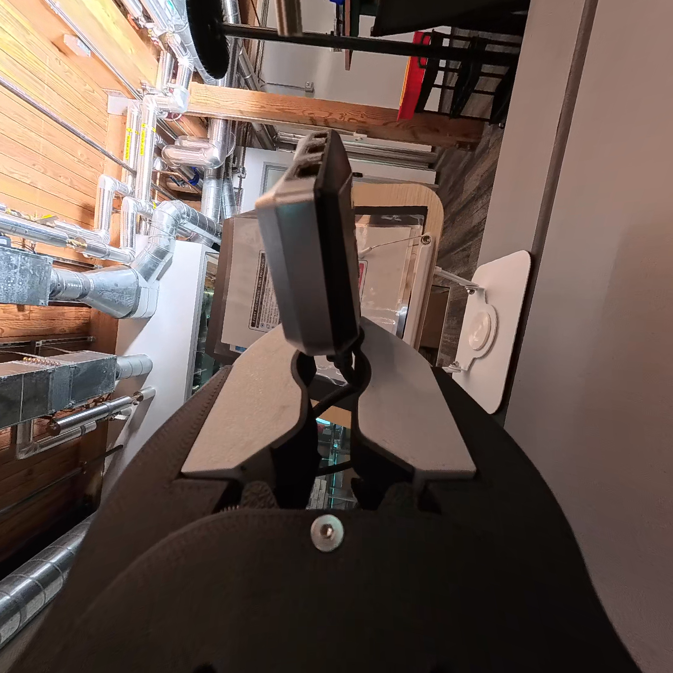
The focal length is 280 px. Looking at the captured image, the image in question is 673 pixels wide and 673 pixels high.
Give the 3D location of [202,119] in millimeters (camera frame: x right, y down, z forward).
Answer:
(-1494, -2430, 3155)

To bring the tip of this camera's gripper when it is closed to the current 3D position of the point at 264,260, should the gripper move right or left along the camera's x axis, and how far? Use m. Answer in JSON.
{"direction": "left", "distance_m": 0.113}

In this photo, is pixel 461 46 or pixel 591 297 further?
pixel 461 46

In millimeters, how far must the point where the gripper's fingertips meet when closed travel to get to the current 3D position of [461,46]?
3403

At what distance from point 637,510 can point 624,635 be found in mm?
82

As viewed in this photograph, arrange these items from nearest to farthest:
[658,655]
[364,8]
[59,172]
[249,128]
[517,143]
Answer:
1. [658,655]
2. [517,143]
3. [364,8]
4. [59,172]
5. [249,128]

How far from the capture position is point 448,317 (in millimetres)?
2676

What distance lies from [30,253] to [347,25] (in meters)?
2.423

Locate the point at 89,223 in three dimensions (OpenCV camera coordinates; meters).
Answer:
(-2.305, -1.054, 2.632)

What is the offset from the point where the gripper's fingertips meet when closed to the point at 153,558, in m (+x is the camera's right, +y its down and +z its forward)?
(-0.030, 0.046, -0.097)

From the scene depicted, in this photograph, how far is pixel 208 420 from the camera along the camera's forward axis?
75 mm

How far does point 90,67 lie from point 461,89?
2.938 m

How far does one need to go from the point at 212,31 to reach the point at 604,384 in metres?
2.278

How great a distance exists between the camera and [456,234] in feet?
9.257

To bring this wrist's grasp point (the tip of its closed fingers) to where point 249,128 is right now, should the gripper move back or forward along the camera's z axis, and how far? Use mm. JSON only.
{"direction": "forward", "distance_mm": 3741}

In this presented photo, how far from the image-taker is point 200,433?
7.2 centimetres

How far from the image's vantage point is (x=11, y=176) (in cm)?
200.0

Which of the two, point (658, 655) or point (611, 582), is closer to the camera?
point (658, 655)

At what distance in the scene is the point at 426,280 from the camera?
0.349 meters

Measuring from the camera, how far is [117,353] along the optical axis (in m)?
2.787

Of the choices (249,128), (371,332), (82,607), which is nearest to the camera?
(82,607)

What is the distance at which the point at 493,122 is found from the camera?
2056 millimetres

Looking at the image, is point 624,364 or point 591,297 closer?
point 624,364

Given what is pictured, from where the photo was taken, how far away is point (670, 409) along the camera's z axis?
0.605 ft

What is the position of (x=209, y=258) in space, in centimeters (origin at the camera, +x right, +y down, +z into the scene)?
(-129.4, -79.8, 287.6)

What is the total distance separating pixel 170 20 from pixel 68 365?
8.591 feet

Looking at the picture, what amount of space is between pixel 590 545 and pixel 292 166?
1.088 feet
